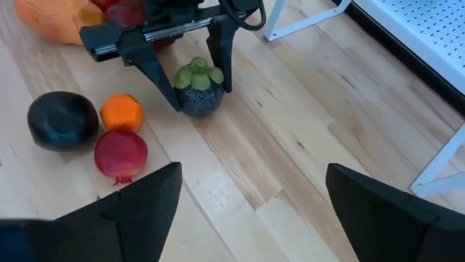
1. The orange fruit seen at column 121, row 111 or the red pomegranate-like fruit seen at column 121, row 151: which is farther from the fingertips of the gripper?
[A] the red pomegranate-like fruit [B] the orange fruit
B
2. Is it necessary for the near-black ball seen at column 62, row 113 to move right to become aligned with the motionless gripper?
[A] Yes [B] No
A
